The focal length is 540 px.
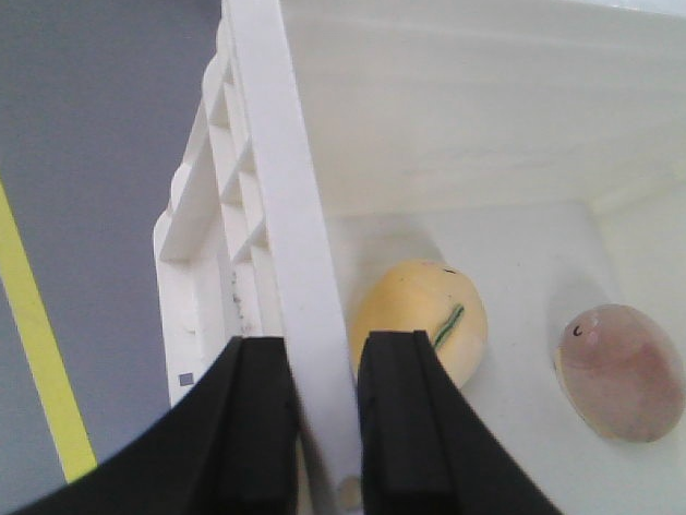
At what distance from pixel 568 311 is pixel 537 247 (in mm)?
56

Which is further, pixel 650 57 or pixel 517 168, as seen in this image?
pixel 517 168

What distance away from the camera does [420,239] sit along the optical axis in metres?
0.408

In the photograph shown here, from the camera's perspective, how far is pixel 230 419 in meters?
0.084

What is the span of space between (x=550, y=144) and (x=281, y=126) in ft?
0.852

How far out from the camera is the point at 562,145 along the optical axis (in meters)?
0.341

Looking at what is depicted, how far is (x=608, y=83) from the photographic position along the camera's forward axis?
26.1cm

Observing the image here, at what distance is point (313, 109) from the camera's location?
0.227 m

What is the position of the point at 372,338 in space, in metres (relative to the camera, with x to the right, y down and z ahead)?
(0.006, 0.015, 0.102)

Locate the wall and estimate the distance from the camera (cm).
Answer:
(324, 433), 10.1 cm

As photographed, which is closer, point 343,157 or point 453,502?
point 453,502

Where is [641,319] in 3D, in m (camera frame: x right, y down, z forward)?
(0.205, 0.042, 0.381)

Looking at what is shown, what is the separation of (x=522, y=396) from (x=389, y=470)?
35.2 cm

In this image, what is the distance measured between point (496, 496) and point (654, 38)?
0.224m

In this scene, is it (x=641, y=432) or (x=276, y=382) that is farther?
(x=641, y=432)

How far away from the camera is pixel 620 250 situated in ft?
1.515

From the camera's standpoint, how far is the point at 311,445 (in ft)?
0.330

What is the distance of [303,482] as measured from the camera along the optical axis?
3.98 inches
